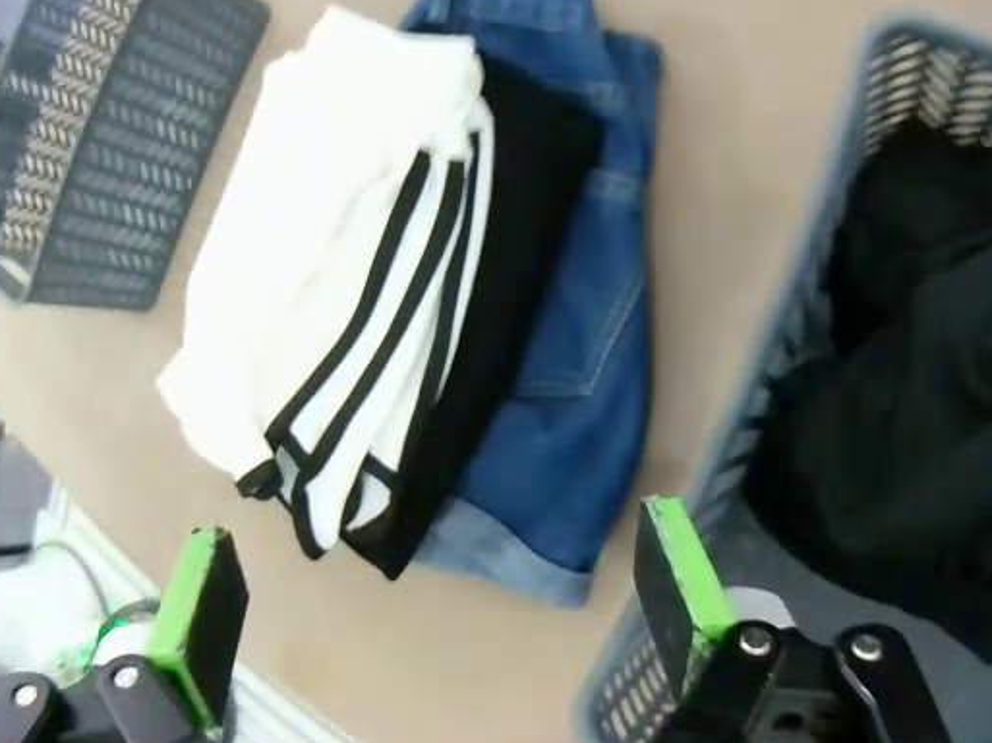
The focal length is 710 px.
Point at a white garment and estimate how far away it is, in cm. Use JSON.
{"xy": [368, 101], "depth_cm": 32.0}
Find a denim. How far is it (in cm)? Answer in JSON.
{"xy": [544, 486], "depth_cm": 34.7}
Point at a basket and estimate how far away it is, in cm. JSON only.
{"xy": [128, 57], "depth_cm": 41.8}
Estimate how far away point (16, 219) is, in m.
0.579
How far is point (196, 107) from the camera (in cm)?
48.9
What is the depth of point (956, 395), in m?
0.184
